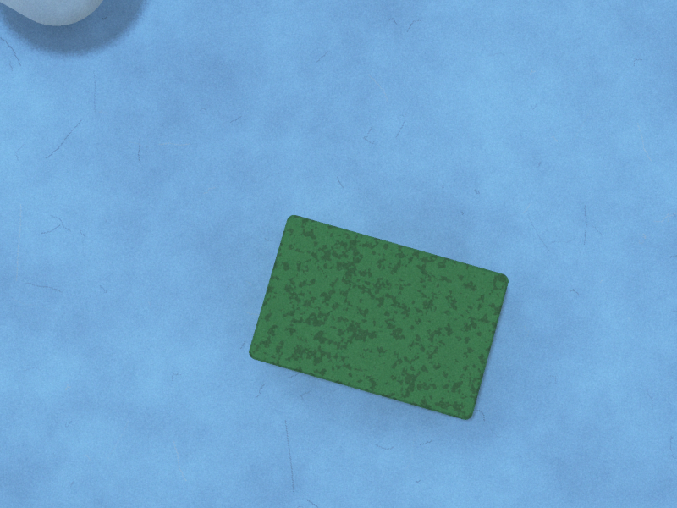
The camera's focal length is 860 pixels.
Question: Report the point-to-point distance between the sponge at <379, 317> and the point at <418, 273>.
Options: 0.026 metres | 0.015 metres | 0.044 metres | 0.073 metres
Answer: 0.026 metres

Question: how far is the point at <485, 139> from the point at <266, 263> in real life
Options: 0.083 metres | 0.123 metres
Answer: 0.123 metres

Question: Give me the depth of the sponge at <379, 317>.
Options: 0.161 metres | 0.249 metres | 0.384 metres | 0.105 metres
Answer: 0.384 metres

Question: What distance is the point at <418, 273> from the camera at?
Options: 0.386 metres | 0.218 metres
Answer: 0.386 metres

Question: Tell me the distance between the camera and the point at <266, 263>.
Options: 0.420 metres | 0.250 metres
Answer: 0.420 metres

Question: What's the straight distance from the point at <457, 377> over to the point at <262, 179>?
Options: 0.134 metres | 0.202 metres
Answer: 0.134 metres

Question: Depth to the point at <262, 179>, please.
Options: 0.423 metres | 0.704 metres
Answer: 0.423 metres

